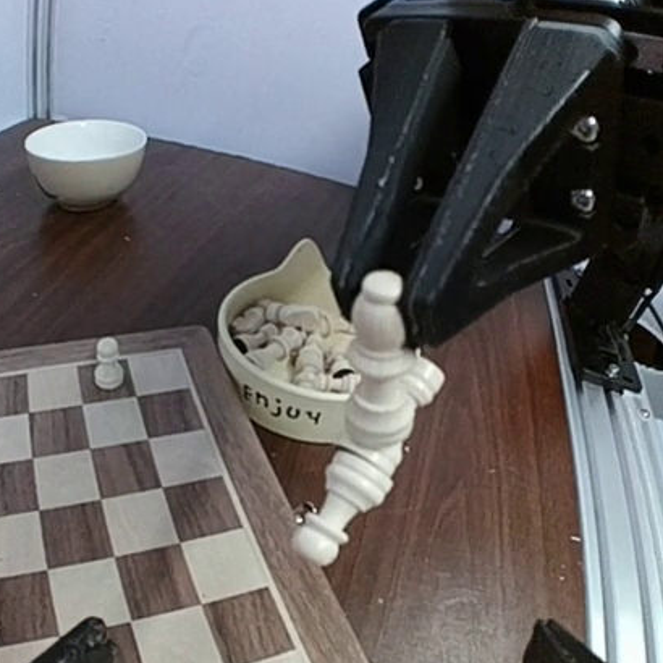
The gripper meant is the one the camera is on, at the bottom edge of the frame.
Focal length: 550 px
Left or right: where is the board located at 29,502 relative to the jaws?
left
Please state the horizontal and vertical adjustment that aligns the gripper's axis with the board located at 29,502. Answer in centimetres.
13.2cm left, then 5.7cm down
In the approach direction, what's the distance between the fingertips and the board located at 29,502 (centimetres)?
11.2cm
